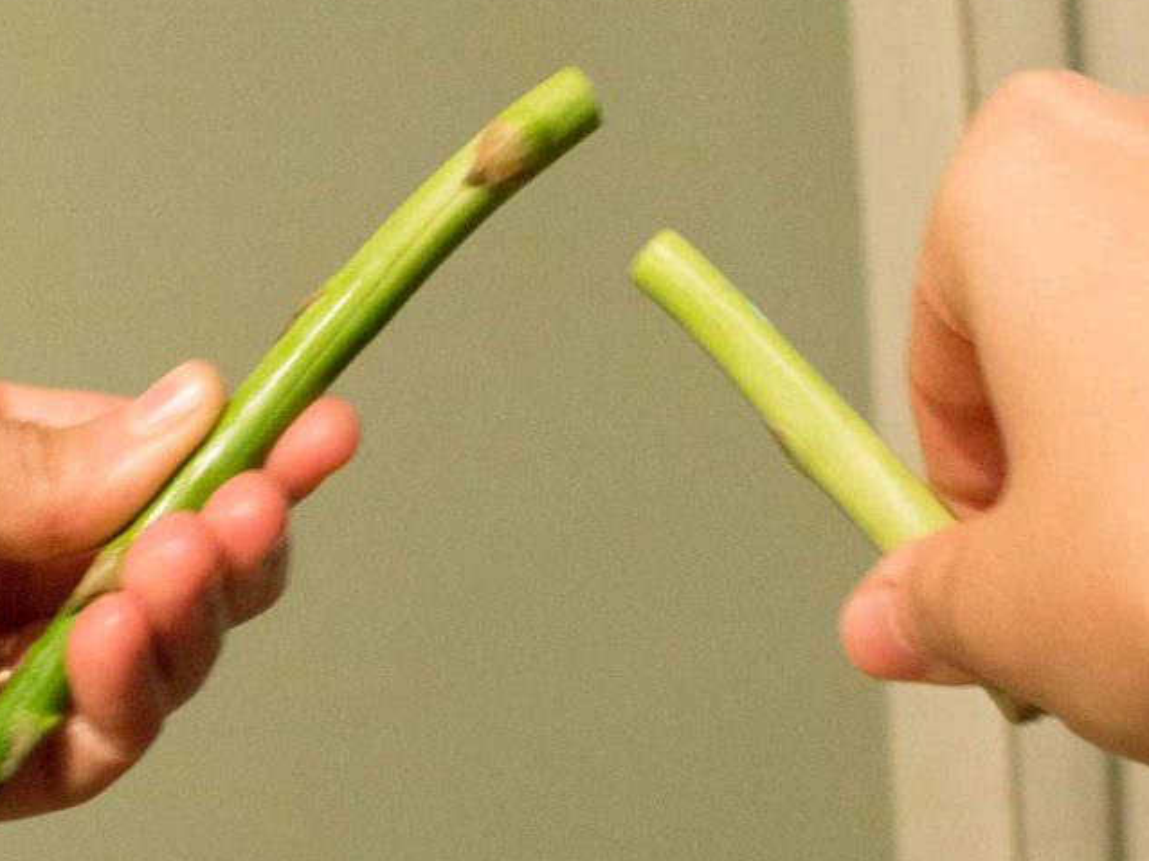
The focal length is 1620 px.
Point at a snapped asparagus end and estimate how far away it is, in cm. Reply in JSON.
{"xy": [795, 404], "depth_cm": 24.4}
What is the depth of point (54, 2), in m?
0.35
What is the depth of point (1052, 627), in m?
0.18
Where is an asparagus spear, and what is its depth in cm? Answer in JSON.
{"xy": [211, 460], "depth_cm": 25.4}
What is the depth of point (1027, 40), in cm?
32.3
